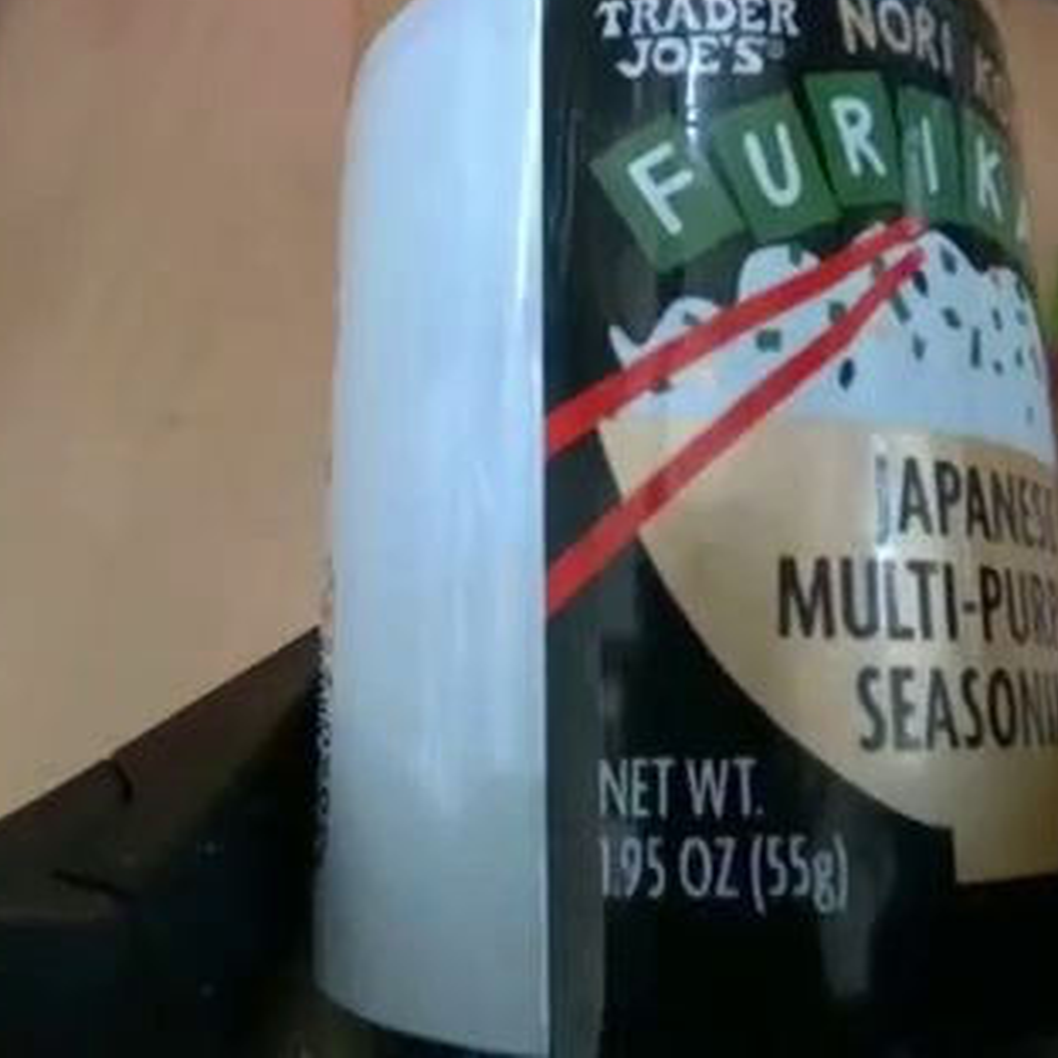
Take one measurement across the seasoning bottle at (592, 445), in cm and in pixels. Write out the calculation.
Real span ≈ 5.0 cm
Endpoints: (334, 445), (1052, 445)
Span in pixels = 1052 - 334 = 718 px
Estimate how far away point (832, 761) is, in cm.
6.1
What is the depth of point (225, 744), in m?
0.077
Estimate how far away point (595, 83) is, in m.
0.071
